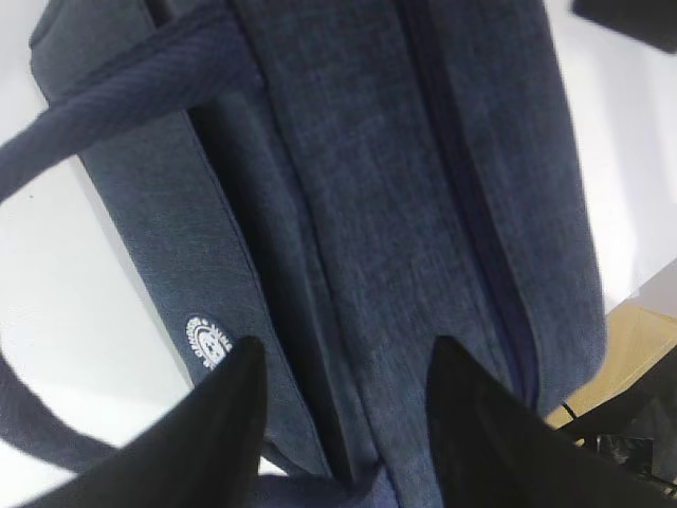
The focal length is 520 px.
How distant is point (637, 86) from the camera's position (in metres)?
0.459

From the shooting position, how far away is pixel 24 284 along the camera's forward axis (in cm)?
25.4

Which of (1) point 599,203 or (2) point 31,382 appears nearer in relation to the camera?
(2) point 31,382

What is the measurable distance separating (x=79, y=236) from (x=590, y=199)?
0.393 m

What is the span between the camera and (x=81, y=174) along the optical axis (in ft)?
0.851

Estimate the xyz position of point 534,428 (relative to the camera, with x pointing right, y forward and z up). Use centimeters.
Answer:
(3.0, 8.1, -2.9)

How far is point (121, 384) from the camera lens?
0.282 m

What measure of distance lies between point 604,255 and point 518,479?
455 millimetres

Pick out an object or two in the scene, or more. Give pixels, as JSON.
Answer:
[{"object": "small white round logo", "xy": [208, 341]}]

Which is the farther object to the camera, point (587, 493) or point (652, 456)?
point (652, 456)

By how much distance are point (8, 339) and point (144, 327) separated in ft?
0.202

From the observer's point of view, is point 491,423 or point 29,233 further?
point 29,233

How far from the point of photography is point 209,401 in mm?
88

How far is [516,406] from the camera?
0.087 m

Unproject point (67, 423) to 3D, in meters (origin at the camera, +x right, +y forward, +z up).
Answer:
(-0.139, 0.269, -0.096)

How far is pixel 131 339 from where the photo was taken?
0.923 feet

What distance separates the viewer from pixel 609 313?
485mm

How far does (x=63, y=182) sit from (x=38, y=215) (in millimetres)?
20
